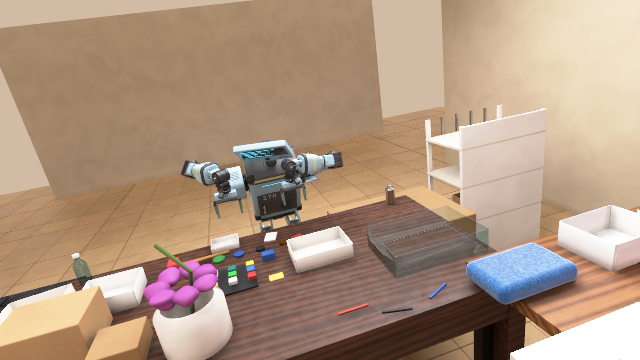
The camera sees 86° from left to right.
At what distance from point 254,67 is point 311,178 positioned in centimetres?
513.0

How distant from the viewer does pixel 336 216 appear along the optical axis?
7.306 feet

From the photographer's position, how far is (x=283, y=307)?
145.5cm

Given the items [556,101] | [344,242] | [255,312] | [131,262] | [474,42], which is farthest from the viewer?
[474,42]

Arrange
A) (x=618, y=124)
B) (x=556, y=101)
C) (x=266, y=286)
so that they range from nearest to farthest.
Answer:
(x=266, y=286) → (x=618, y=124) → (x=556, y=101)

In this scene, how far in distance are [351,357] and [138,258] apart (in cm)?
323.4

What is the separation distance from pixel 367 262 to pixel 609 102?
2.585 meters

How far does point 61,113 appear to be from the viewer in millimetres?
6198

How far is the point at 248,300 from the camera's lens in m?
1.536

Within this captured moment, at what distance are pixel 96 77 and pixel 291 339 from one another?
22.062 feet

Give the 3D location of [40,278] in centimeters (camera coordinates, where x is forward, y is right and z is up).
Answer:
(365.9, -295.2, -104.0)

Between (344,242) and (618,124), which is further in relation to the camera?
(618,124)

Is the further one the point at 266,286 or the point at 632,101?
the point at 632,101

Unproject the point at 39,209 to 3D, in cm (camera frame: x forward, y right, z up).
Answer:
(612.6, -495.9, -52.2)

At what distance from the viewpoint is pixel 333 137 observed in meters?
7.737

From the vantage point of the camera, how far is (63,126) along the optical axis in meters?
6.260

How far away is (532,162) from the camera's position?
2.740 metres

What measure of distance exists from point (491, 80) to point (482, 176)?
184.2 cm

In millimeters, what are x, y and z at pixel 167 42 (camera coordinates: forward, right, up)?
(6355, -2797, 2522)

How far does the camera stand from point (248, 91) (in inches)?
274.62

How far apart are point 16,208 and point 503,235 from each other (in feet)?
26.146

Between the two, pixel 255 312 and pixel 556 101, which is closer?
pixel 255 312

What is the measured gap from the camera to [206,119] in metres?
6.899
